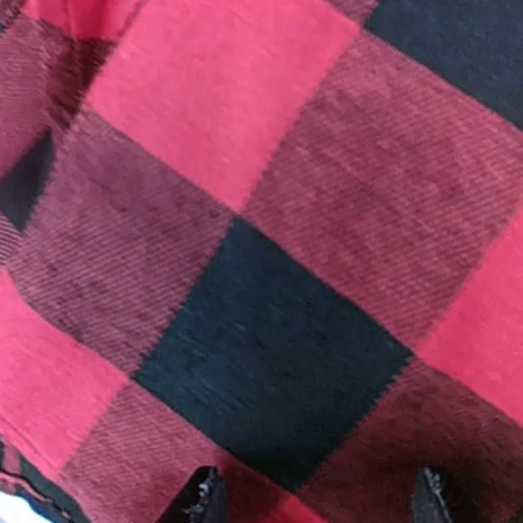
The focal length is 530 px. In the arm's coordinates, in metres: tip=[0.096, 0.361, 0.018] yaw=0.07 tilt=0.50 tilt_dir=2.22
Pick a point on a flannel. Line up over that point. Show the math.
Flannel: pixel (315, 168)
Going straight down, the gripper lands at: (320, 495)
Gap right in the image ≈ 0.002 m
Gap up in the image ≈ 0.062 m
Image right, in the arm's axes = (cos(yaw), sin(yaw)) = (cos(0.07), sin(0.07)) = (0.998, 0.070)
Image up, in the arm's axes = (-sin(yaw), cos(yaw)) = (-0.070, 0.998)
Move = gap right × image right + gap up × image up = 0.002 × (0.998, 0.070) + 0.062 × (-0.070, 0.998) = (-0.002, 0.062) m
Target = tip + move = (0.096, 0.361) + (-0.002, 0.062) = (0.094, 0.423) m
Distance to move = √((-0.002)² + 0.062²) = 0.062 m
Lined up already (within 0.02 m)? 0.062 ≥ 0.02, so no
